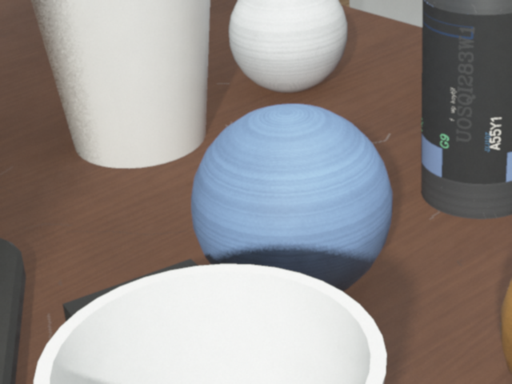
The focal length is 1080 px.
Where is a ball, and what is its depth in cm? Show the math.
Pixel: (293, 195)
Opposite edges: (197, 172), (391, 211)
Apparent size = sqrt((391 - 197)**2 + (211 - 172)**2) = 198 px
Actual size ~ 6.4 cm
Depth = focal length * actual size / apparent size = 1080 * 6.4 / 198 = 34.9 cm
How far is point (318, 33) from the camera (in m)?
0.494
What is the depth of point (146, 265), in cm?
39.6
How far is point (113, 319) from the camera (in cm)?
23.5
